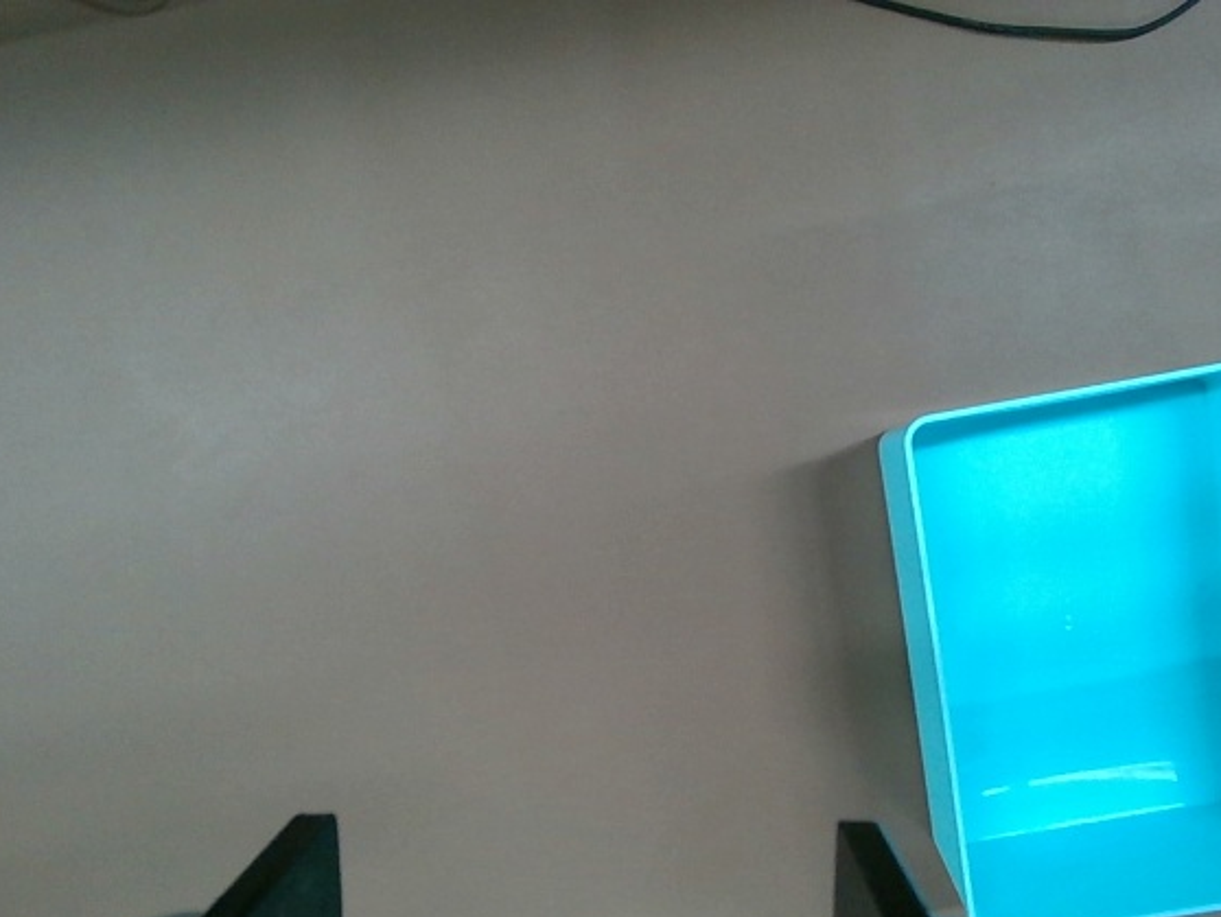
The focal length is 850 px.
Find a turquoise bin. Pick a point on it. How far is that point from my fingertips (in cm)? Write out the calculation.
Where the fingertips would meet: at (595, 837), depth ≈ 16.4 cm
Turquoise bin: at (1119, 552), depth ≈ 58.0 cm
Forward = object depth - fingertip depth = 58.0 - 16.4 = 41.6 cm
Right of the fingertips ≈ 33.3 cm
Down from the fingertips ≈ -4.3 cm
Straight-line distance = √(forward² + right² + down²) = √(41.6² + 33.3² + (-4.3)²) = 53.5 cm
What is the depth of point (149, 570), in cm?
58.7
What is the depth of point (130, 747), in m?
0.603
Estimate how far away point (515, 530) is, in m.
0.580
